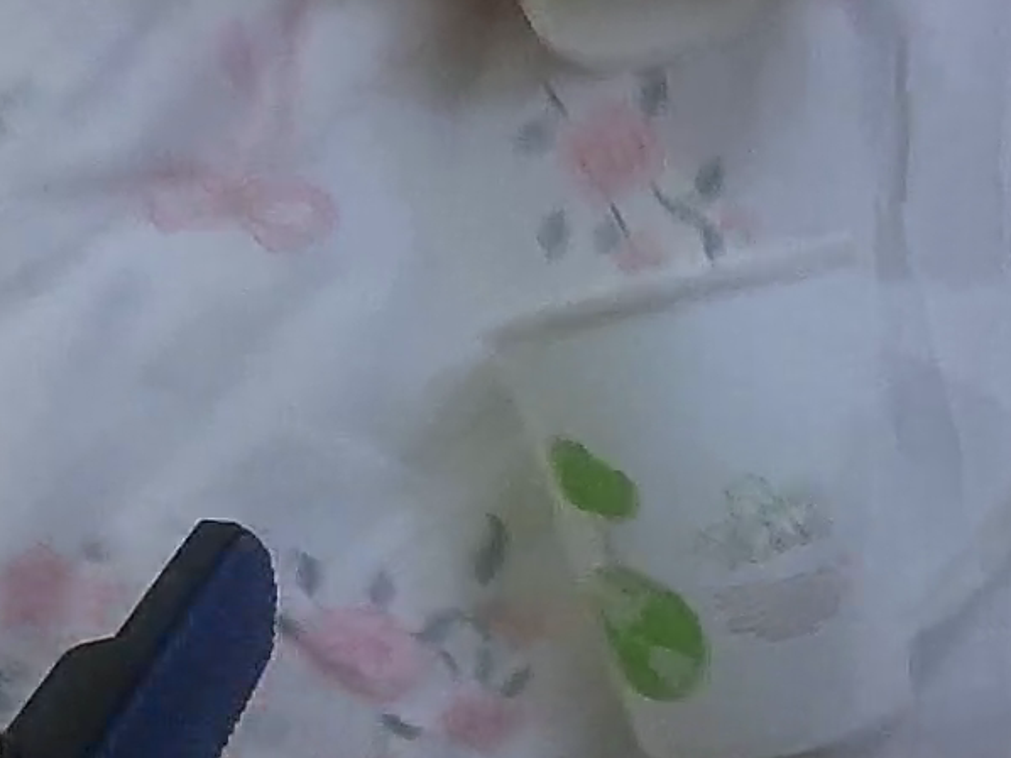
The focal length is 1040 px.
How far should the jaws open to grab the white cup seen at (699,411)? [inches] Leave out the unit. 2.0
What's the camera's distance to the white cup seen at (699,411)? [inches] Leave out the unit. 6.1
